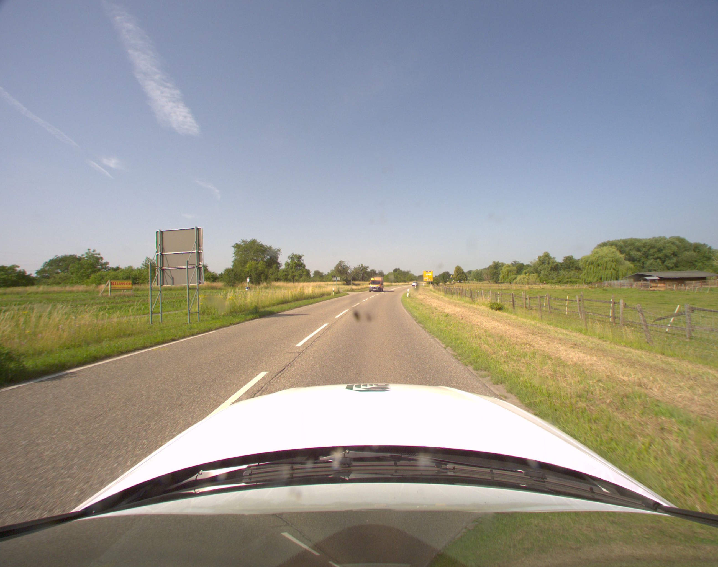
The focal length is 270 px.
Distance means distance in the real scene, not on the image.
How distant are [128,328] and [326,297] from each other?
18.5 metres

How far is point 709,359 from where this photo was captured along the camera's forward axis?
6.55 metres

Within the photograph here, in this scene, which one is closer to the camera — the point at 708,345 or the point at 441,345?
the point at 441,345

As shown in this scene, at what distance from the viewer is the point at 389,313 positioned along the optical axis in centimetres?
1415

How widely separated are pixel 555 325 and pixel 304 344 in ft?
38.3

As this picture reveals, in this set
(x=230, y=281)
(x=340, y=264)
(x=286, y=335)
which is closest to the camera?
(x=286, y=335)

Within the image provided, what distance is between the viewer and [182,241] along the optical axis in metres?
11.5

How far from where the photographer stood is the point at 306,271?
2602 inches

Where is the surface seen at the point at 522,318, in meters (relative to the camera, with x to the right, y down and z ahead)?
(8.66, 1.99, 14.68)

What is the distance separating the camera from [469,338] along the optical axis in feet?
22.9

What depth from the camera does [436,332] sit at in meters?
8.08

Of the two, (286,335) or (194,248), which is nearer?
(286,335)

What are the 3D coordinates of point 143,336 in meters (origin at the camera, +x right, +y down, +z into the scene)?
(-6.09, 1.49, 7.42)

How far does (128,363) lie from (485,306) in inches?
847

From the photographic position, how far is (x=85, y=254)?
69881mm

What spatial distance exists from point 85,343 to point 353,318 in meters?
8.64

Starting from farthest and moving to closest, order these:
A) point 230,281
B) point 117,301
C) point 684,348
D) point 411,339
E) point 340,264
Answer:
1. point 340,264
2. point 230,281
3. point 117,301
4. point 684,348
5. point 411,339

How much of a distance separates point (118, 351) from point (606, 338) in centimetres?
1437

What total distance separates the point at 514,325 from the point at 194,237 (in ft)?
46.5

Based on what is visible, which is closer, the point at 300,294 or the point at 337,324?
the point at 337,324

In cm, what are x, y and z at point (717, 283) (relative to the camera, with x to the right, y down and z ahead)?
(7338, 43, 5580)

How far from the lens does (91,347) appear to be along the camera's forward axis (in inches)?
254

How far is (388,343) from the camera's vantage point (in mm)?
6871
